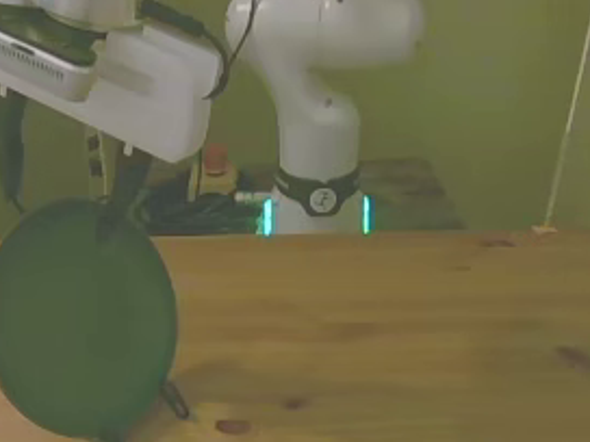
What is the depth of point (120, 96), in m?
0.566
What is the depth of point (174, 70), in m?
0.537
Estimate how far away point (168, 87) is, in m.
0.545
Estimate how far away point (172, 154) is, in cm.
57.0
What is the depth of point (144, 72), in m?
0.551
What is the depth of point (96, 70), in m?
0.565
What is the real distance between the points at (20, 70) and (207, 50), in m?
0.143
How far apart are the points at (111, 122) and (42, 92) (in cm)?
5.8
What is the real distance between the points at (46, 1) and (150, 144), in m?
0.113
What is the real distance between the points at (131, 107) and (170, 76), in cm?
3.9
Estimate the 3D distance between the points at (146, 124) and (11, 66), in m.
0.112
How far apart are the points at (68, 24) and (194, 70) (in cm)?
8.7
